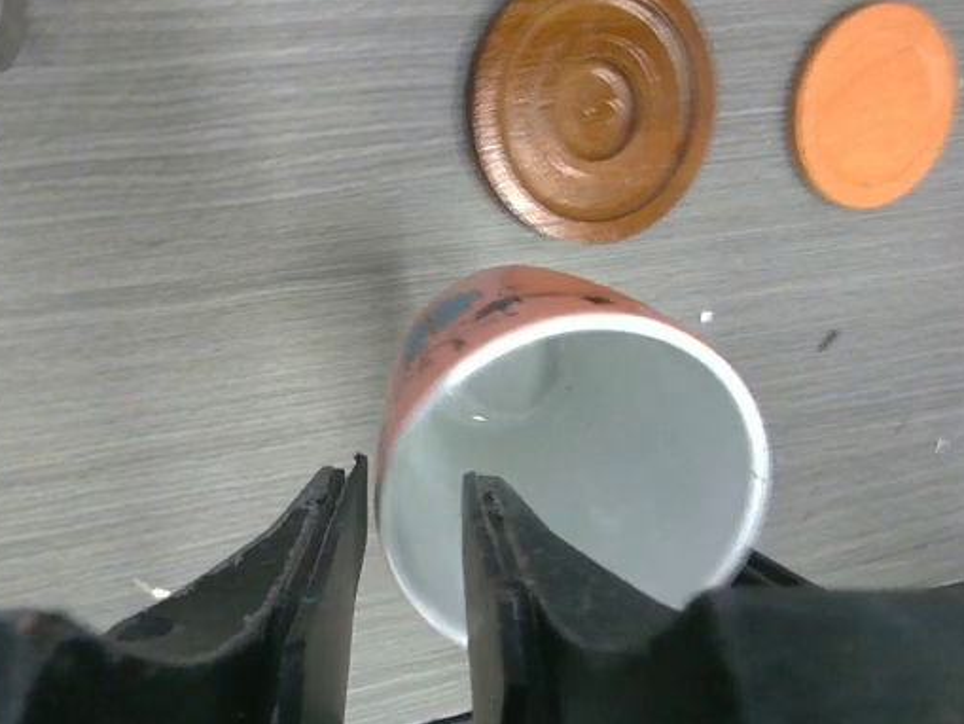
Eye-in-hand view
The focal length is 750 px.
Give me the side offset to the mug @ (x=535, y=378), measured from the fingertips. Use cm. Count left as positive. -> -3.7
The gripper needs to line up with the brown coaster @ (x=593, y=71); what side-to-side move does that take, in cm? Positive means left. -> -7.1
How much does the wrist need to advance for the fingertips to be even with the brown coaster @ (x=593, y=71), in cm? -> 20.9
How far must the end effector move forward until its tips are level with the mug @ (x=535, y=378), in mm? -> 72
